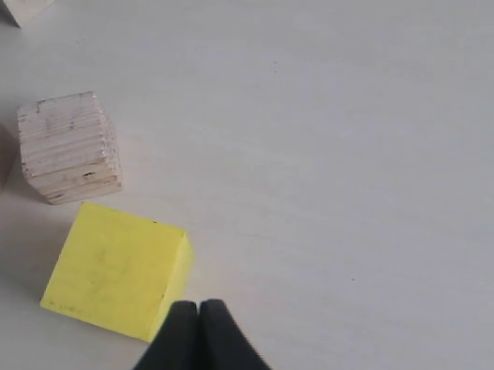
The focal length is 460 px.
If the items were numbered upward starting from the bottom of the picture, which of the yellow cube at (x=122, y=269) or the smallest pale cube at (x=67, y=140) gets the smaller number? The yellow cube.
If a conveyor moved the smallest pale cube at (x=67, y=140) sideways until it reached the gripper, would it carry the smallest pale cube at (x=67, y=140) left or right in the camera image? Right.
